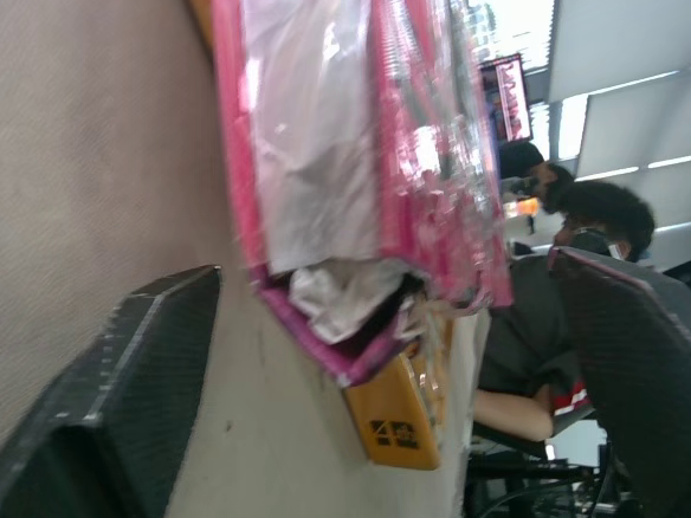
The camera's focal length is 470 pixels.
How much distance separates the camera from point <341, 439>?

177 millimetres.

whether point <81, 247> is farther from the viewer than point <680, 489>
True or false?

True.

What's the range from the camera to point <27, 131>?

80 millimetres.

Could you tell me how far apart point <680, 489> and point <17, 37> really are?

125 millimetres.

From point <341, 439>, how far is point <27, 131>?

143 millimetres.

